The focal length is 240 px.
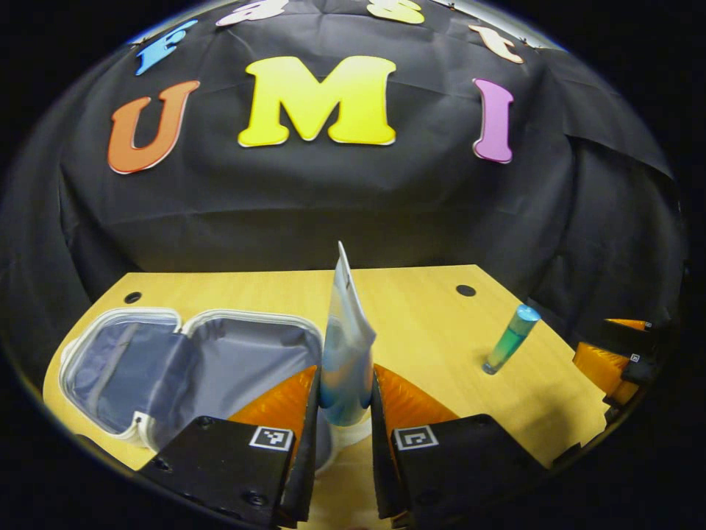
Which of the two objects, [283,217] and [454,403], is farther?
[283,217]

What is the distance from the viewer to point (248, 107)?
14.10 inches

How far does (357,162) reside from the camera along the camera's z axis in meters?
0.46

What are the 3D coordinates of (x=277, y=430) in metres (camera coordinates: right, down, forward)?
(-0.027, 0.068, 0.061)

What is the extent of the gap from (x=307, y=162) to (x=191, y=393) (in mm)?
512

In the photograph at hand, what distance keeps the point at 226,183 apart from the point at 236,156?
0.07m

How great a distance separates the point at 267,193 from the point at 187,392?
0.45m

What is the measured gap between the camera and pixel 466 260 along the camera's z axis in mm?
635

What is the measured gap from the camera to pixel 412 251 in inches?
23.37

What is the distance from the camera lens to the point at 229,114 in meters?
0.35

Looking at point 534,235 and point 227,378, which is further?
point 534,235

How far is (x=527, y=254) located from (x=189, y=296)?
0.98 m

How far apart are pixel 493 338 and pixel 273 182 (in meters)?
0.57

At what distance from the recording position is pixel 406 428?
6.4cm

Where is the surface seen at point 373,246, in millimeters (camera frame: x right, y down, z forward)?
(52, -51, 573)

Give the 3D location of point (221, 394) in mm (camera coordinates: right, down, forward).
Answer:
(-170, 190, 223)

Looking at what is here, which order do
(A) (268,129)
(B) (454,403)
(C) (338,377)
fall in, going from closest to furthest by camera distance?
(C) (338,377) < (B) (454,403) < (A) (268,129)

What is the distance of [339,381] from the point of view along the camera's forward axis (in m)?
0.10

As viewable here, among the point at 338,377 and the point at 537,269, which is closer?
the point at 338,377

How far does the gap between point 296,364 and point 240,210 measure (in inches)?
15.28

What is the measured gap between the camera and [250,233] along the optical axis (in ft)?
1.65

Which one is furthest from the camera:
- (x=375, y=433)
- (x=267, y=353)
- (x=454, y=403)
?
(x=267, y=353)

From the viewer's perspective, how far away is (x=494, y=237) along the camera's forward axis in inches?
23.47
